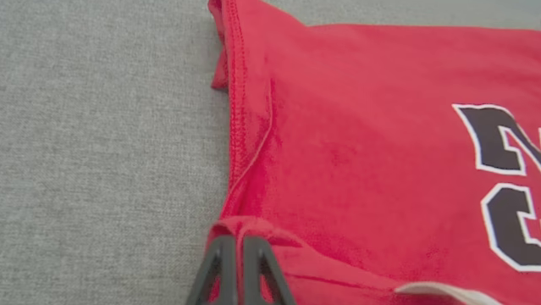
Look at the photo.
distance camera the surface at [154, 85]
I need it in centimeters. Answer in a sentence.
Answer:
The camera's distance to the surface at [154, 85] comes out to 20.4 centimeters.
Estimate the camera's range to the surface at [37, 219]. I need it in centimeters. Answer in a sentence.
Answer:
Along the camera's viewing axis, the surface at [37, 219] is 14.6 centimeters out.
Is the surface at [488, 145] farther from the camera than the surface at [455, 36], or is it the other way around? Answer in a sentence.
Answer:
Depth comparison of the surface at [488, 145] and the surface at [455, 36]: the farther is the surface at [455, 36].
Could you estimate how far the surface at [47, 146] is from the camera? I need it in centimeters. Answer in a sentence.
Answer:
The depth of the surface at [47, 146] is 16.8 centimeters.
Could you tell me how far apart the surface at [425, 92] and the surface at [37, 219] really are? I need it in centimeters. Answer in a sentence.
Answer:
The straight-line distance between the surface at [425, 92] and the surface at [37, 219] is 19.8 centimeters.
